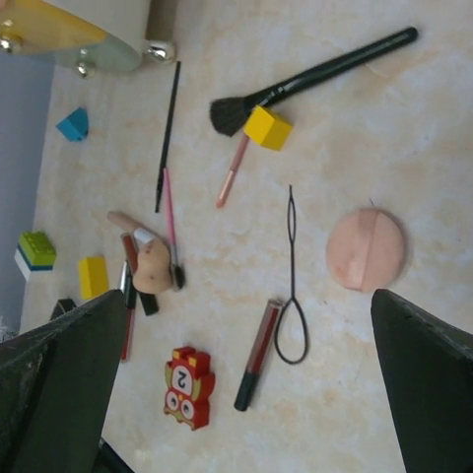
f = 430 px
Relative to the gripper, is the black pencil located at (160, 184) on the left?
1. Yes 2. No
1
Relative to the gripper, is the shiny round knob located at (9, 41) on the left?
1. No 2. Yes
2
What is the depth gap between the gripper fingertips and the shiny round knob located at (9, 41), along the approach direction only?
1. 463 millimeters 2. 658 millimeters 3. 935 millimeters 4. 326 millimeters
4
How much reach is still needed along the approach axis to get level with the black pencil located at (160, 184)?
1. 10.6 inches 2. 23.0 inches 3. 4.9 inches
1
